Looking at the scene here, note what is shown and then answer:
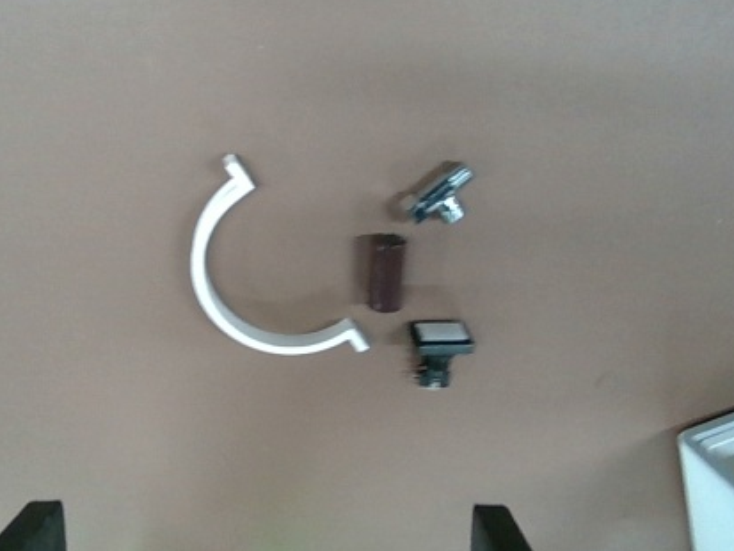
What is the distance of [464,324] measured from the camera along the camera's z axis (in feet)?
2.062

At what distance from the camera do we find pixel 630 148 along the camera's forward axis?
1.945 feet

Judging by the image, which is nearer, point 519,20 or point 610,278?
point 519,20

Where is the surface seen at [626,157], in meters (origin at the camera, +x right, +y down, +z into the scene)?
(0.216, -0.099, 0.595)

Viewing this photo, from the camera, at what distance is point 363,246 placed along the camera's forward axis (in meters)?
0.582

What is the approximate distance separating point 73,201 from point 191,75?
13.5 centimetres

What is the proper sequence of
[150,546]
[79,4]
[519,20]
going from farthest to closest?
[150,546] > [519,20] > [79,4]

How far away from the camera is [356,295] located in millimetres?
598

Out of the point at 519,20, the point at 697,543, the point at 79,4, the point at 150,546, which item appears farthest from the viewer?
the point at 697,543

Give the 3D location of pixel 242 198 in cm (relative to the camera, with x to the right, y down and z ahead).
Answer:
(-10.0, -6.2, 54.5)

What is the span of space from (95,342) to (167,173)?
0.533 feet

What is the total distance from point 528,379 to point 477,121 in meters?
0.254

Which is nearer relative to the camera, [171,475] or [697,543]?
[171,475]

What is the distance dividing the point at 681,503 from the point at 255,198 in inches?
22.48

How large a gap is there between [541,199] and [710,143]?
0.151m

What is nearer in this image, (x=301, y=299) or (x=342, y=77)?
(x=342, y=77)

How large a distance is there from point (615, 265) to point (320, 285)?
26.6 cm

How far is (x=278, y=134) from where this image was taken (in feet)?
1.745

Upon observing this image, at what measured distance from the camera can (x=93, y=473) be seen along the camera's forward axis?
62.0 cm

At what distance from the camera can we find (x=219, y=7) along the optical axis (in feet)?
1.606

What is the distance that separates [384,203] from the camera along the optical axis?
1.870ft

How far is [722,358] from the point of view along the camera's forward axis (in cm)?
69.9

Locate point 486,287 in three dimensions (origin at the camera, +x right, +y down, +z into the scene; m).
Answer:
(0.104, 0.010, 0.618)
